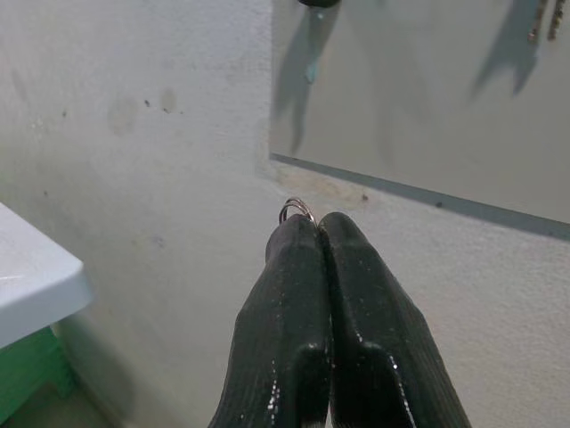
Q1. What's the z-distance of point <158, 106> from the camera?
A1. It's about 15.4 inches away.

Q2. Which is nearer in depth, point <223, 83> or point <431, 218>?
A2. Point <431, 218>, I think.

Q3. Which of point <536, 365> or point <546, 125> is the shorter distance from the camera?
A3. Point <546, 125> is closer to the camera.

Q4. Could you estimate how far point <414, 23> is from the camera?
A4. That's 8.0 inches.

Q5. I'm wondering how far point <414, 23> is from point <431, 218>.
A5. Just about 4.7 inches.

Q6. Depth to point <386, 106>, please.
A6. Approximately 9.1 inches.

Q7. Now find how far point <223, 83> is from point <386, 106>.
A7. ~6.1 inches

